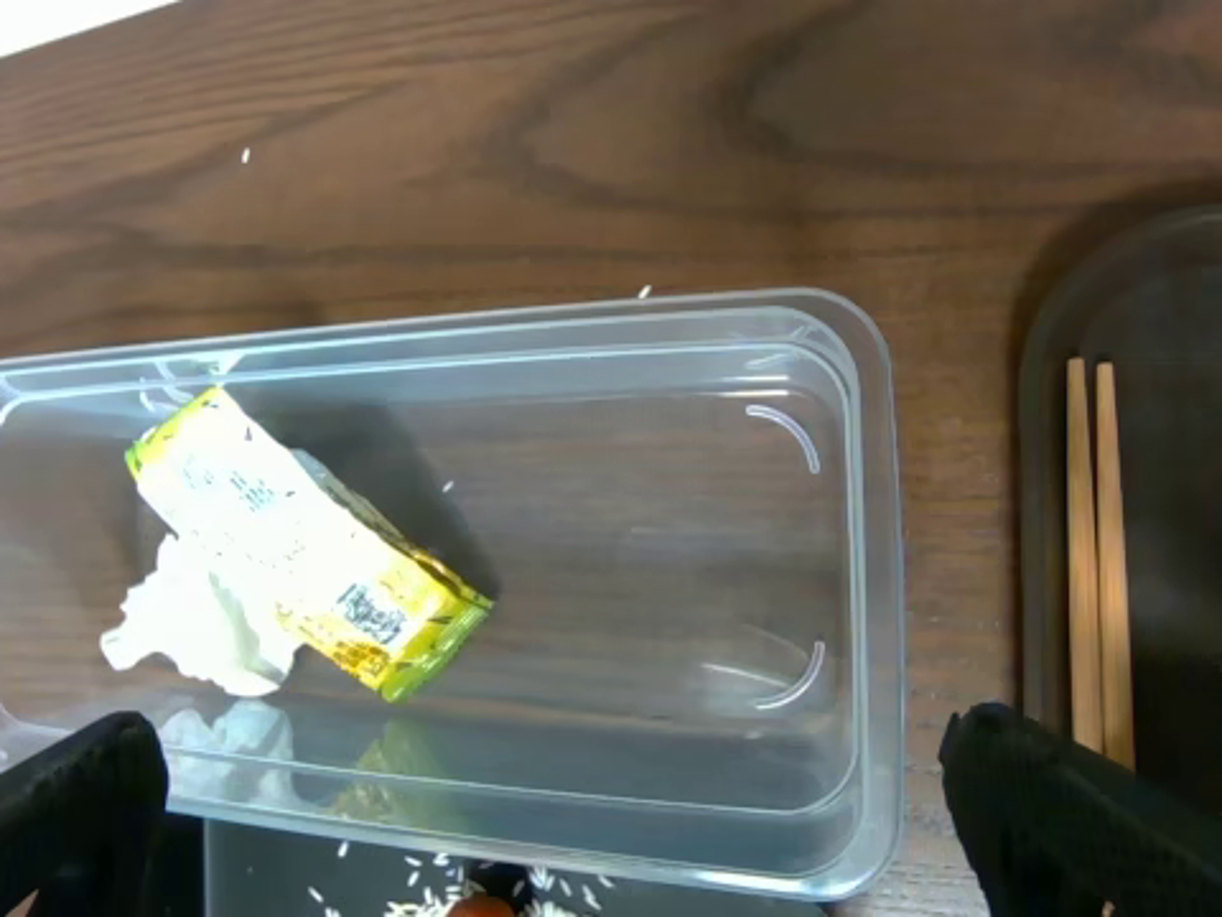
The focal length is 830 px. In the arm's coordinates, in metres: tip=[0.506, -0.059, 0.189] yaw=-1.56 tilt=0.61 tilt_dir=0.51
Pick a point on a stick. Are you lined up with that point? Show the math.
Stick: pixel (1113, 526)
Going straight down, the gripper lands at: (735, 603)
Gap right in the image ≈ 0.109 m
Gap up in the image ≈ 0.027 m
Image right, in the arm's axes = (cos(yaw), sin(yaw)) = (cos(-1.56), sin(-1.56)) = (0.011, -1.000)
Image up, in the arm's axes = (-sin(yaw), cos(yaw)) = (1.000, 0.011)
Move = gap right · image right + gap up · image up = 0.109 · (0.011, -1.000) + 0.027 · (1.000, 0.011) = (0.028, -0.109) m
Target = tip + move = (0.506, -0.059) + (0.028, -0.109) = (0.534, -0.168) m
Length of the move = √(0.028² + (-0.109)²) = 0.113 m
Lined up (within 0.02 m)? 0.113 ≥ 0.02, so no
